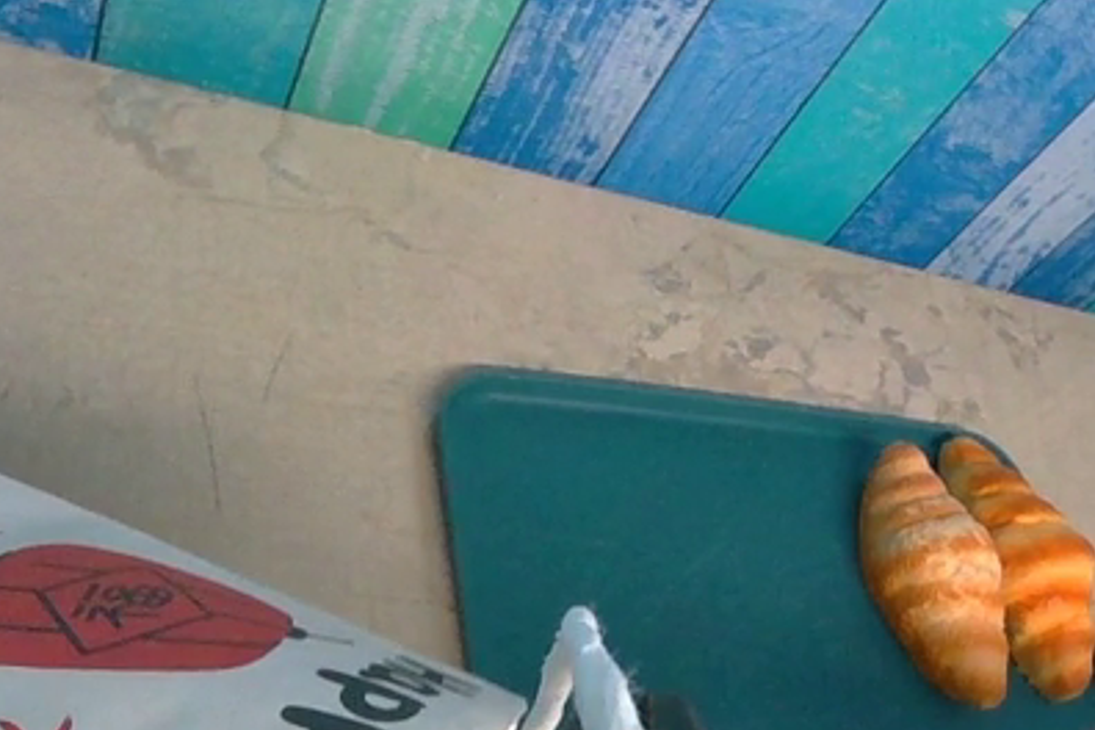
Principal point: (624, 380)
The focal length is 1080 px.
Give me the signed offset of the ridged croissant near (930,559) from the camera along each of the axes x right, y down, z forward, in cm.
[14.9, 8.8, 52.7]
